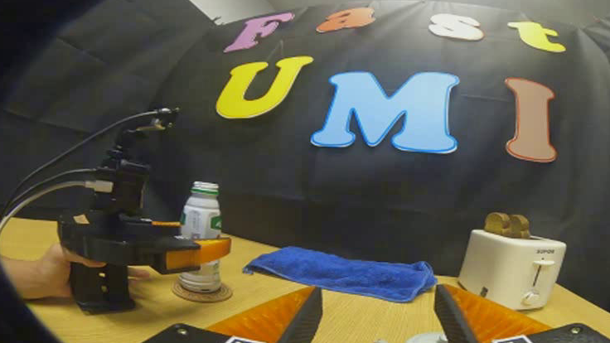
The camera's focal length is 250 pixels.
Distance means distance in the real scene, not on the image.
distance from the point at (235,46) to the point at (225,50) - 0.067 meters.
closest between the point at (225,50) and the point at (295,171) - The point at (295,171).
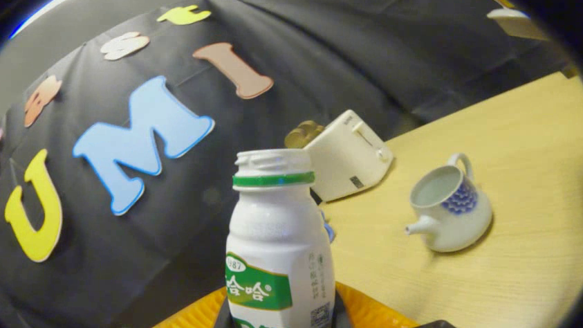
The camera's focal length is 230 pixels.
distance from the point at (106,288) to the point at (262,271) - 0.570 meters.
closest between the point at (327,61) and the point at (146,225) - The point at (146,225).
